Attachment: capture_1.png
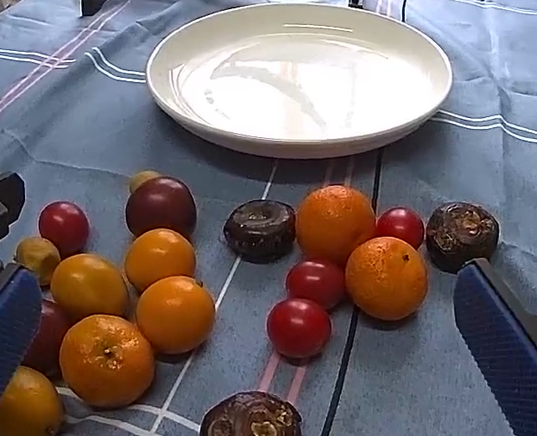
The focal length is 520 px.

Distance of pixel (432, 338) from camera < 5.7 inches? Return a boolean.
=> False
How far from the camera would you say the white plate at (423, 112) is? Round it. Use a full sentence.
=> The estimated depth of the white plate at (423, 112) from the camera is 14 inches.
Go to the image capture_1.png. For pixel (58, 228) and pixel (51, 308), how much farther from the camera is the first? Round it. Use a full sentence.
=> The front-to-back separation from pixel (51, 308) back to pixel (58, 228) is 2 inches.
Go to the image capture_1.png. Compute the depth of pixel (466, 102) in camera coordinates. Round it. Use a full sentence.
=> Seen from the camera, pixel (466, 102) lies at a depth of 17 inches.
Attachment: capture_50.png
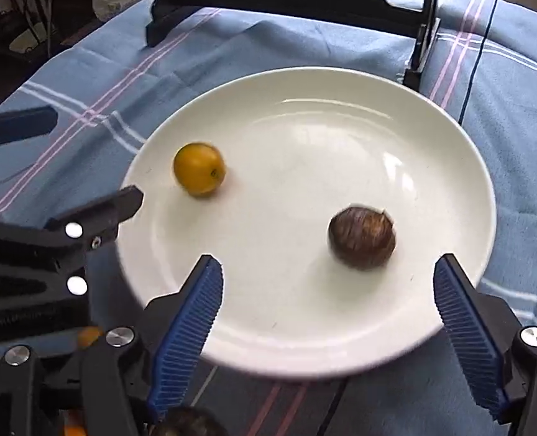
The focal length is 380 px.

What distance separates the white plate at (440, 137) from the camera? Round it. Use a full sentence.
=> The depth of the white plate at (440, 137) is 10 inches.
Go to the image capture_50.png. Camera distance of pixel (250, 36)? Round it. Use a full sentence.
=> The camera is separated from pixel (250, 36) by 16 inches.
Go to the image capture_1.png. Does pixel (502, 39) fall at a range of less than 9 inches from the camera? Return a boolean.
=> False
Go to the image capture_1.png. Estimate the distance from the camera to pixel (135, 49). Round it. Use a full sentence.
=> The distance from the camera to pixel (135, 49) is 20 inches.
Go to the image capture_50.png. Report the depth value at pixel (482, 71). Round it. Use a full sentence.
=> From where the picture was taken, pixel (482, 71) is about 14 inches away.
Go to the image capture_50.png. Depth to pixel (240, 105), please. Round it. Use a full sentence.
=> Seen from the camera, pixel (240, 105) lies at a depth of 13 inches.
